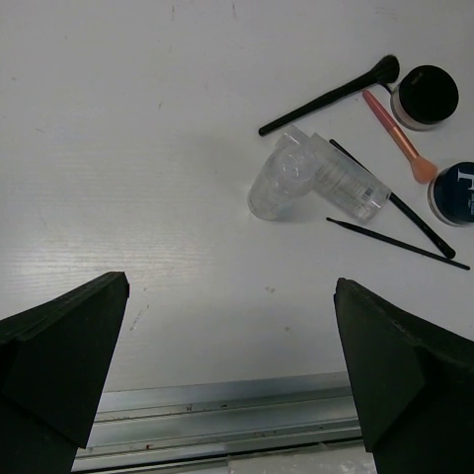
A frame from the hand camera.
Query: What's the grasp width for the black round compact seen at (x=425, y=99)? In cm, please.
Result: 6.7 centimeters.
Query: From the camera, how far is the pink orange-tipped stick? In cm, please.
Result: 40.4 centimeters.
